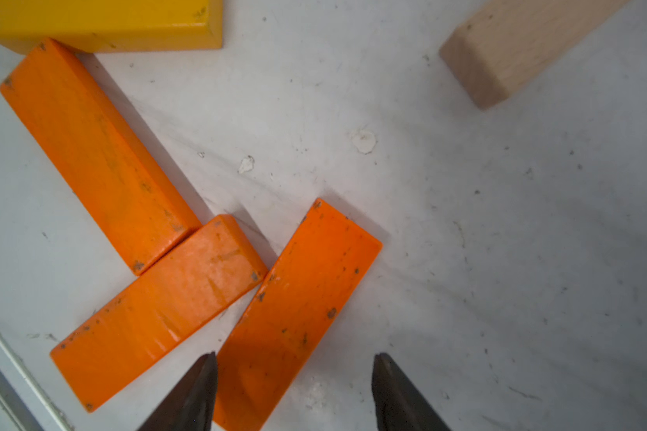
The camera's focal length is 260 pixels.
left-right and up-down from the gripper axis to the yellow rectangular block at x=98, y=18 = Left: 0.073 metres; up: 0.106 metres.
Camera frame vertical offset sign from the tool axis for the plain beech-coloured rectangular wooden block at x=532, y=21 = Up.
TCP move to the orange wooden block at x=212, y=268 (L/R, U/D, F/B) = Left: 0.030 metres; up: 0.030 metres; forward: 0.015 metres.
